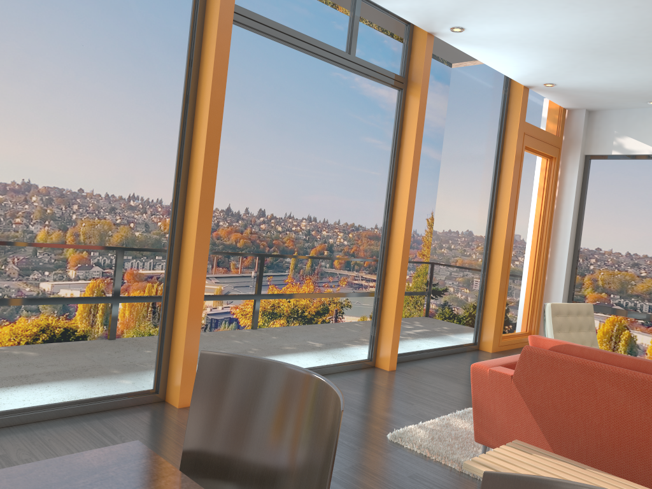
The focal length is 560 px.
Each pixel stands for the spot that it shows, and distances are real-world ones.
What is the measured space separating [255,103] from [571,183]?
4.99 meters

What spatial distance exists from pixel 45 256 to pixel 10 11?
1.31 meters

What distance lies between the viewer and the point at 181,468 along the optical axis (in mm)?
1365

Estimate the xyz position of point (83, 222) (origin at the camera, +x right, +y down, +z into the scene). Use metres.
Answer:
(-1.43, -0.10, 3.32)

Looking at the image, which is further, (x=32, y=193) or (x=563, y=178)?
(x=563, y=178)

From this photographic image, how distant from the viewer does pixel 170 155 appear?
368 cm

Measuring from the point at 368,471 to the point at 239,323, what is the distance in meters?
1.59

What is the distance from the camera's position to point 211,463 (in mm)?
1362

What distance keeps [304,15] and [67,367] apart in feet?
9.88

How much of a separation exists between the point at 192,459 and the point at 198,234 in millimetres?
2419

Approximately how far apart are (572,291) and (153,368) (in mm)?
5796

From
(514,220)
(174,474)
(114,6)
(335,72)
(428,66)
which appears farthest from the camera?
(514,220)

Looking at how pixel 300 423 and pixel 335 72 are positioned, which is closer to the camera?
pixel 300 423

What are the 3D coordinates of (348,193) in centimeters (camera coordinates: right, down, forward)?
(20, -40, 492)

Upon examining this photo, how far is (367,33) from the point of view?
4884 millimetres

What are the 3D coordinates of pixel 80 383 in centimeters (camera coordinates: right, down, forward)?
(-148, 87, 341)

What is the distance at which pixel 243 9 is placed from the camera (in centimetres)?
393

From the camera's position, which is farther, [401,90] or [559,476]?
[401,90]

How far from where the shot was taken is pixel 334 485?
2842 millimetres

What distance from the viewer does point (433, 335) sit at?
6.09 meters

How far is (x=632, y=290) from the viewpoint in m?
7.02

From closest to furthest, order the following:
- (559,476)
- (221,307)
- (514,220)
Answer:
(559,476) < (221,307) < (514,220)

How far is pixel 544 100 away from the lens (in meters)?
7.22
